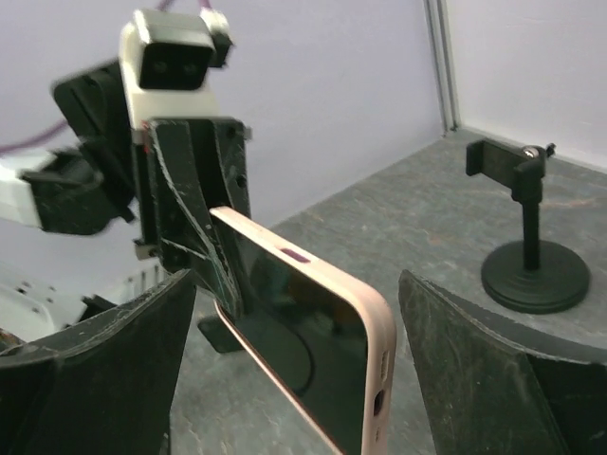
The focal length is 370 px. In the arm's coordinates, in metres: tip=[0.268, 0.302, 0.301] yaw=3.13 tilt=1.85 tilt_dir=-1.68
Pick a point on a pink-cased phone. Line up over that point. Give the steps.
Pink-cased phone: pixel (367, 302)
Where the gripper would land: (297, 280)
Gap right in the image ≈ 0.026 m
Gap up in the image ≈ -0.028 m
Image right, in the arm's axes = (cos(yaw), sin(yaw)) = (cos(3.13), sin(3.13)) = (-1.000, 0.012)
Image up, in the arm's axes = (-sin(yaw), cos(yaw)) = (-0.012, -1.000)
Move = gap right * image right + gap up * image up = 0.026 * (-1.000, 0.012) + (-0.028) * (-0.012, -1.000) = (-0.026, 0.028) m
New position = tip + move = (0.268, 0.302) + (-0.026, 0.028) = (0.242, 0.330) m
Length of the move = sqrt((-0.026)^2 + 0.028^2) = 0.038 m
Lined up already (within 0.02 m)? 0.038 >= 0.02, so no
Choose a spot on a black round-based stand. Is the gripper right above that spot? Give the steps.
Black round-based stand: pixel (553, 288)
Where the gripper would land: (297, 280)
Gap right in the image ≈ 0.212 m
Gap up in the image ≈ 0.191 m (measured in the arm's xy plane; from this camera angle, the point appears below the landing spot)
Image right, in the arm's axes = (cos(yaw), sin(yaw)) = (cos(3.13), sin(3.13)) = (-1.000, 0.012)
Image up, in the arm's axes = (-sin(yaw), cos(yaw)) = (-0.012, -1.000)
Move = gap right * image right + gap up * image up = 0.212 * (-1.000, 0.012) + 0.191 * (-0.012, -1.000) = (-0.214, -0.188) m
New position = tip + move = (0.268, 0.302) + (-0.214, -0.188) = (0.054, 0.114) m
Length of the move = sqrt((-0.214)^2 + (-0.188)^2) = 0.285 m
Lined up (within 0.02 m)? 0.285 >= 0.02, so no
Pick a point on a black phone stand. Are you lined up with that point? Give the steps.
Black phone stand: pixel (532, 275)
Where the gripper would land: (297, 280)
Gap right in the image ≈ 0.202 m
Gap up in the image ≈ 0.214 m
Image right, in the arm's axes = (cos(yaw), sin(yaw)) = (cos(3.13), sin(3.13)) = (-1.000, 0.012)
Image up, in the arm's axes = (-sin(yaw), cos(yaw)) = (-0.012, -1.000)
Move = gap right * image right + gap up * image up = 0.202 * (-1.000, 0.012) + 0.214 * (-0.012, -1.000) = (-0.205, -0.212) m
New position = tip + move = (0.268, 0.302) + (-0.205, -0.212) = (0.063, 0.090) m
Length of the move = sqrt((-0.205)^2 + (-0.212)^2) = 0.295 m
Lined up (within 0.02 m)? 0.295 >= 0.02, so no
